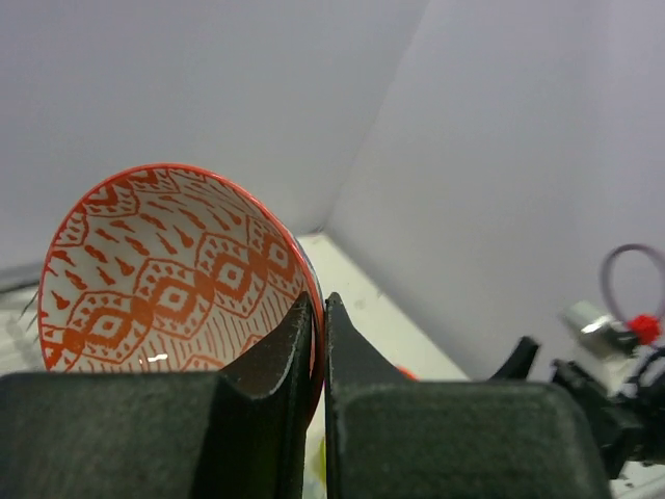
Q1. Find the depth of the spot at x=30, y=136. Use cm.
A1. about 54 cm

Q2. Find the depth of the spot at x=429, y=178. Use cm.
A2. about 96 cm

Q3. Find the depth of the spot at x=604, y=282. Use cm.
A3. about 76 cm

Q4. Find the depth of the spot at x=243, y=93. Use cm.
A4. about 72 cm

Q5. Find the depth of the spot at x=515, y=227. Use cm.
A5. about 85 cm

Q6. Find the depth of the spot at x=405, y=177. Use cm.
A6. about 100 cm

